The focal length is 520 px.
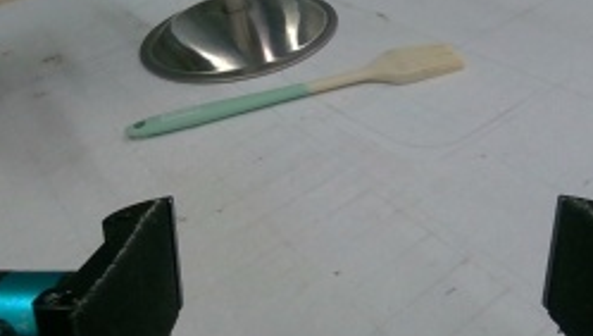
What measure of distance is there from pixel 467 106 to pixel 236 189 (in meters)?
0.134

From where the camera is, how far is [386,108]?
0.295 meters

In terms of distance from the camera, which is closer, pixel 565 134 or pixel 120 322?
pixel 120 322

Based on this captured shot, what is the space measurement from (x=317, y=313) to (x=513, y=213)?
0.313 feet

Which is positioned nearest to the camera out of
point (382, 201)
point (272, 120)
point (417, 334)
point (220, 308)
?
point (417, 334)

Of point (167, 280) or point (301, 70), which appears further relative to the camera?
point (301, 70)

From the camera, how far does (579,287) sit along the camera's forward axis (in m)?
0.089

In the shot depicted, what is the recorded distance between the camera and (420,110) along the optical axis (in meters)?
0.287

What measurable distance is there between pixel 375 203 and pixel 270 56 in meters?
0.161

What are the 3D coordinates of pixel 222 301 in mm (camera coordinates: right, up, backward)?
(-29, -53, -203)

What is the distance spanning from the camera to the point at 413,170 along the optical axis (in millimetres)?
249

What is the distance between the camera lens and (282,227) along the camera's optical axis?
0.231m

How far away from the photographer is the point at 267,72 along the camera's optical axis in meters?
0.346

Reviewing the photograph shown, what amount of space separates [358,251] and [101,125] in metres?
0.193

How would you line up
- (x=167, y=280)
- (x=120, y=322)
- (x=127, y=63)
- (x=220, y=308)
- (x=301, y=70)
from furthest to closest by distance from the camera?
1. (x=127, y=63)
2. (x=301, y=70)
3. (x=220, y=308)
4. (x=167, y=280)
5. (x=120, y=322)

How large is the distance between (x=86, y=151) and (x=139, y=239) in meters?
0.237

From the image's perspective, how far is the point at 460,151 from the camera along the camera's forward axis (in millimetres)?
255

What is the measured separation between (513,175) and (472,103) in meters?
0.063

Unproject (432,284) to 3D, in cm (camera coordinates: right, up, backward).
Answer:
(5.2, -4.5, -19.5)

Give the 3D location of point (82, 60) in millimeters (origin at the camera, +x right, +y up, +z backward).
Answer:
(-162, 80, -402)

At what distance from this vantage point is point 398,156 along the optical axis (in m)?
0.259

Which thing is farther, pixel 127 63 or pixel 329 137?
pixel 127 63

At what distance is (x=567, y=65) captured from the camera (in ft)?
0.998
